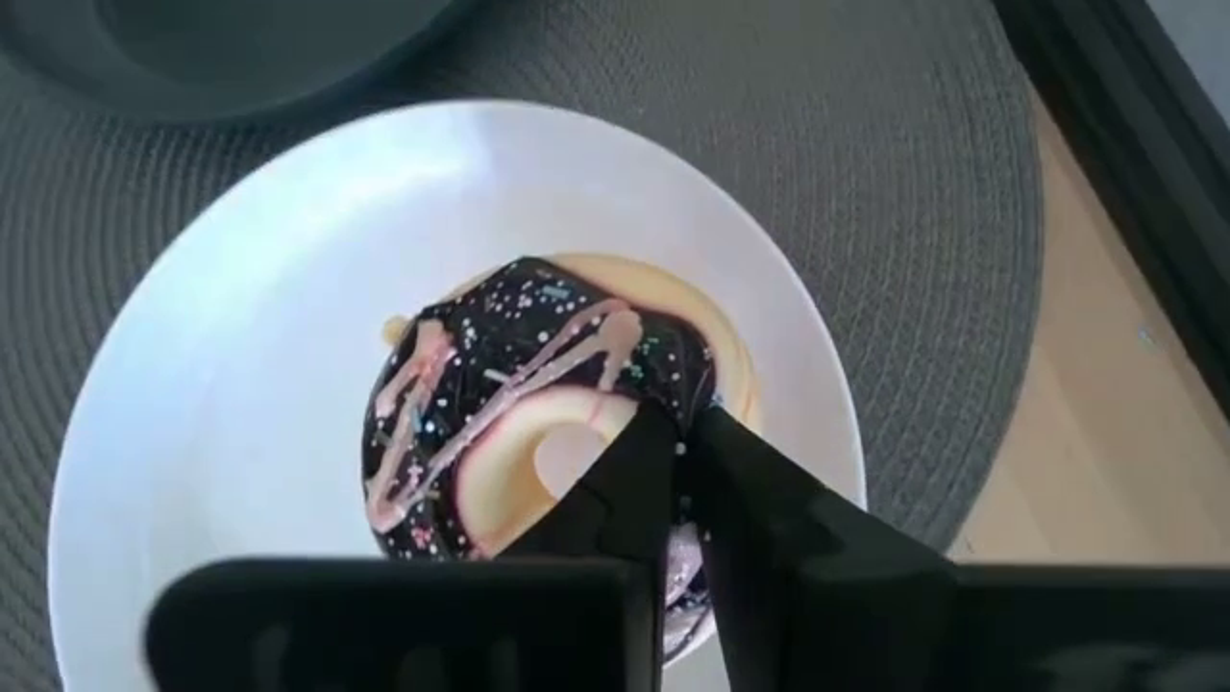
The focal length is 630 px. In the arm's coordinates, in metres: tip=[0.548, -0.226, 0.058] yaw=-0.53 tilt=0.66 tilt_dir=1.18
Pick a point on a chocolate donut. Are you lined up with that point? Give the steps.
Chocolate donut: at (519, 416)
Spot straight below the gripper: (683, 478)
Offset right in the picture ≈ -0.027 m
Offset up in the picture ≈ 0.006 m
Picture right, in the arm's axes = (cos(yaw), sin(yaw)) = (cos(-0.53), sin(-0.53)) = (0.863, -0.506)
Picture up, in the arm's axes = (-sin(yaw), cos(yaw)) = (0.506, 0.863)
Move = offset right × picture right + offset up × picture up = -0.027 × (0.863, -0.506) + 0.006 × (0.506, 0.863) = (-0.020, 0.019) m
New position = tip + move = (0.548, -0.226) + (-0.020, 0.019) = (0.528, -0.207) m
Length of the move = √((-0.020)² + 0.019²) = 0.028 m
Lined up (within 0.02 m)? 0.028 ≥ 0.02, so no
